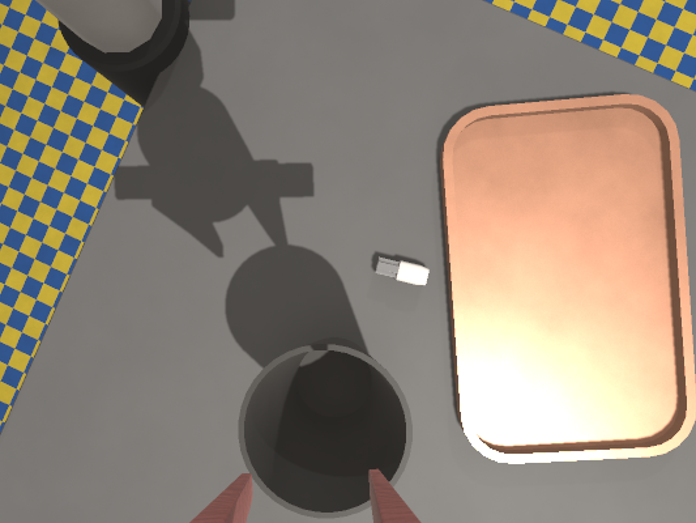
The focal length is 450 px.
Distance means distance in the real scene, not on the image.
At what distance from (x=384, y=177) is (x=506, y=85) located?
0.354ft

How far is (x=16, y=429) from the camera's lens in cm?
33.1

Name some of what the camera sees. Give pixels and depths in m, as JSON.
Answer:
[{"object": "plug", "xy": [402, 271], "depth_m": 0.318}, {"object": "cup", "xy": [324, 428], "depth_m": 0.306}, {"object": "tray", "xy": [568, 280], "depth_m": 0.325}]

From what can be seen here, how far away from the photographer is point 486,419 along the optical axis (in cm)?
32.4

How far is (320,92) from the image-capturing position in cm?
33.3

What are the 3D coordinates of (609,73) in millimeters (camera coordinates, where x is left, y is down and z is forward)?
(-185, -132, 330)

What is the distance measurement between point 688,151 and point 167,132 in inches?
14.74

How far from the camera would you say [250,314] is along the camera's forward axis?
330mm

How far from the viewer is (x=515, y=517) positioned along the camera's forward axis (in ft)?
1.066

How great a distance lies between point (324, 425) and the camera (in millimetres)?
310

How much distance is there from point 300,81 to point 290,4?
0.057m

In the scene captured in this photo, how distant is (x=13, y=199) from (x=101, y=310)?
1047 millimetres

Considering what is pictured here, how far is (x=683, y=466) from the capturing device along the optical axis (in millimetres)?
324

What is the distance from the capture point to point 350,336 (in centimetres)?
32.9

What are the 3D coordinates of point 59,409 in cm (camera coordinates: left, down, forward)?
(21.9, 11.2, 33.1)
